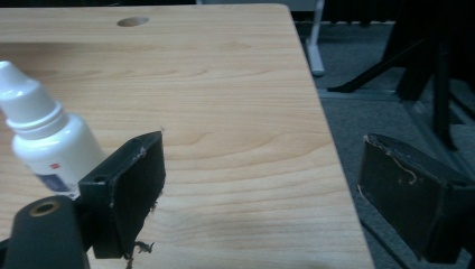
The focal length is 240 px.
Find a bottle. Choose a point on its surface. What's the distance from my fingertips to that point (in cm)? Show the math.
Where the fingertips would meet: at (256, 148), depth ≈ 11.2 cm
Bottle: at (47, 139), depth ≈ 10.7 cm
Ahead = object depth − fingertip depth = 10.7 − 11.2 = -0.5 cm
Right of the fingertips ≈ -9.3 cm
Down from the fingertips ≈ -0.4 cm
Total distance = √(ahead² + right² + down²) = √((-0.5)² + (-9.3)² + (-0.4)²) = 9.3 cm
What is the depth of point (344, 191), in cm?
14.5
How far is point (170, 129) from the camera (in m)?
0.190
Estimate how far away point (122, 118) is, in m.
0.202
